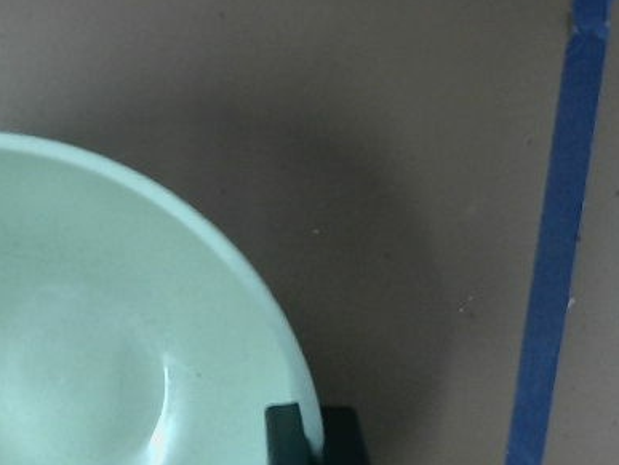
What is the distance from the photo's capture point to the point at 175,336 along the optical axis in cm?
17.7

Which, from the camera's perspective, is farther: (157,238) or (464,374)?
(464,374)

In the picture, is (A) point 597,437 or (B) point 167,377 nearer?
(B) point 167,377

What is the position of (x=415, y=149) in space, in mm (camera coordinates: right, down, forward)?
(26, -21, 186)

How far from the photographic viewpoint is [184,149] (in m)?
0.183

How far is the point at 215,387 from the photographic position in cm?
17.8

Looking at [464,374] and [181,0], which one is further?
[464,374]

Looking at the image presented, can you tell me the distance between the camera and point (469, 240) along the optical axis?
191mm

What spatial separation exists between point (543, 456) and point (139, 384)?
0.107m

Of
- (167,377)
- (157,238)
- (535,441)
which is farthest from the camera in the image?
(535,441)

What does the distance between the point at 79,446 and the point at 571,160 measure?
0.465 ft

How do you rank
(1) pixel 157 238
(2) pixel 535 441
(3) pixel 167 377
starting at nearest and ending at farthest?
(1) pixel 157 238
(3) pixel 167 377
(2) pixel 535 441

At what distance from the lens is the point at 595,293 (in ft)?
0.644

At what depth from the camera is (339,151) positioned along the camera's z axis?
0.607 feet

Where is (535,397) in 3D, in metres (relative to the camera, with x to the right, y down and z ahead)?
(0.058, 0.043, 0.201)

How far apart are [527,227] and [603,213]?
1.9cm

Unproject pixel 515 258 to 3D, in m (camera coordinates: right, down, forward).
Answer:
(0.052, 0.006, 0.193)

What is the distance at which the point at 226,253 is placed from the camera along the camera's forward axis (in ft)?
0.470

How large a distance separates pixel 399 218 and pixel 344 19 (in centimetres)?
5.1

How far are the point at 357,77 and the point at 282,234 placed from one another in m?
0.043

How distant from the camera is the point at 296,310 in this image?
0.193 m

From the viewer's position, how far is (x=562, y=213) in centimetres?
19.1

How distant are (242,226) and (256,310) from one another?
3.1cm
